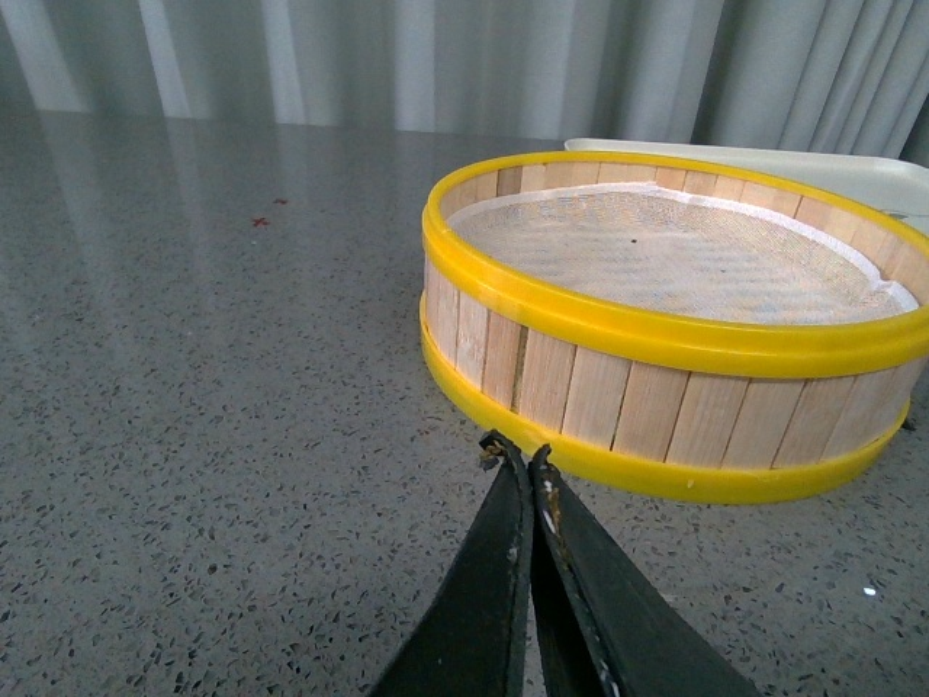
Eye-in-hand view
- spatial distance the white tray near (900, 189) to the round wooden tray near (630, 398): 61.1 centimetres.
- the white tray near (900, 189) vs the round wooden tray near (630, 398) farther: The white tray.
